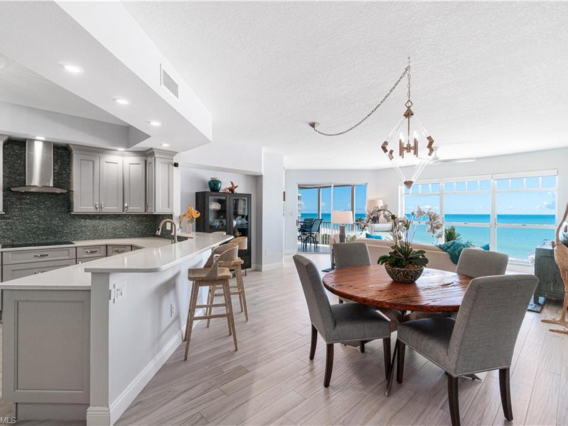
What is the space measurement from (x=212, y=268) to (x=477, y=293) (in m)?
1.96

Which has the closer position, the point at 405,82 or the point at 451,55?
the point at 451,55

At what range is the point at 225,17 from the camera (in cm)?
187

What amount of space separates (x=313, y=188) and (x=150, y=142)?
619 cm

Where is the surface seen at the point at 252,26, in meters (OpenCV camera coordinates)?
(-0.22, -1.30, 1.96)

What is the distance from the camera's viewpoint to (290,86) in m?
2.89

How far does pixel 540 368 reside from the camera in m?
2.25

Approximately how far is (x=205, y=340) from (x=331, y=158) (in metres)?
5.22

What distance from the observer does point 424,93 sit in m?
2.99

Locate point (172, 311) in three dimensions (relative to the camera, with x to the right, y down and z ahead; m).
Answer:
(-1.04, 0.92, 2.66)

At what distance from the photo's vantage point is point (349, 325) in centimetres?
201

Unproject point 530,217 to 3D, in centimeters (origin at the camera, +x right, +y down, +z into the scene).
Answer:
(1379, 26, 1525)

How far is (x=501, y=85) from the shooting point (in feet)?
9.08

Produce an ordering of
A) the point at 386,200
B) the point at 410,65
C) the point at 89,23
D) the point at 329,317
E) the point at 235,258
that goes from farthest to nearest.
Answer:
the point at 386,200, the point at 235,258, the point at 410,65, the point at 329,317, the point at 89,23

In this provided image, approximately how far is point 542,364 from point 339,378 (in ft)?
5.79

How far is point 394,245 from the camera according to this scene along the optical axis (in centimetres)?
229

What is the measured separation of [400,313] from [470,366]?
0.80m

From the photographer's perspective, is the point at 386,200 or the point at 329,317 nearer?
the point at 329,317

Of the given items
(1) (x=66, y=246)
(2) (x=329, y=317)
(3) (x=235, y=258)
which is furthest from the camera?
(1) (x=66, y=246)

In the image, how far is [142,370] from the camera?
2090 millimetres

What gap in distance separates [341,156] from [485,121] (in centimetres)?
308

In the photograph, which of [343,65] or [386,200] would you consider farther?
[386,200]

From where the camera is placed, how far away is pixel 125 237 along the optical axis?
4.57 meters
